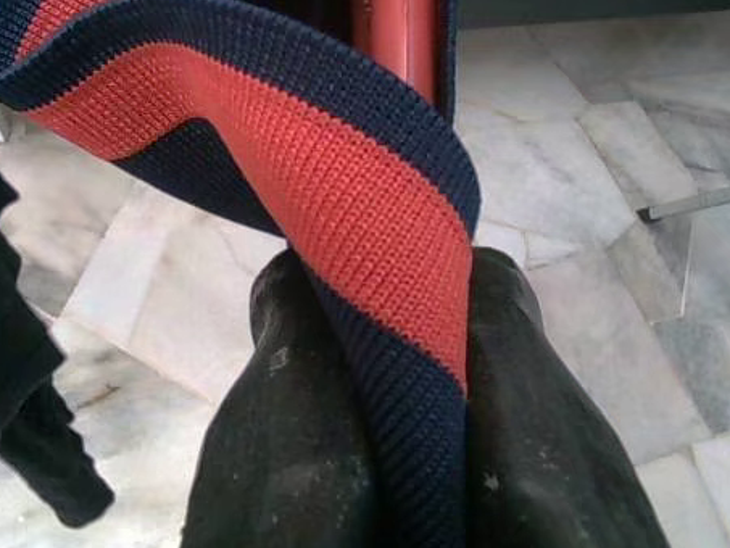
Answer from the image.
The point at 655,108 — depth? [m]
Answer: About 1.219 m from the camera.
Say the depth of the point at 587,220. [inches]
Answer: Around 41.2 in.
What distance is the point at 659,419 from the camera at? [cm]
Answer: Its depth is about 84.4 cm.
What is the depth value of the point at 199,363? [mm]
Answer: Looks like 882 mm.
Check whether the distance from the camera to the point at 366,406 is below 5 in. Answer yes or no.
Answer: yes
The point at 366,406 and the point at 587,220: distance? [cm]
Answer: Best guess: 105.3 cm.
